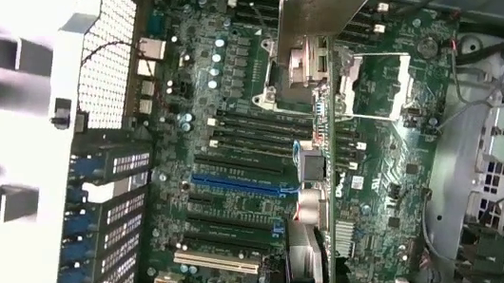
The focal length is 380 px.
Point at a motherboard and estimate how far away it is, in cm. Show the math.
Pixel: (226, 120)
Opposite edges: (145, 127), (434, 149)
Size in the image = √((434 − 145)² + (149 − 127)²) = 290 px
Actual size ≈ 29.6 cm
Distance = focal length × actual size / size in the image = 380 × 29.6 / 290 = 38.8 cm
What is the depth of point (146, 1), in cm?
34.7
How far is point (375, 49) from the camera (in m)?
0.375
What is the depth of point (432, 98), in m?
0.382
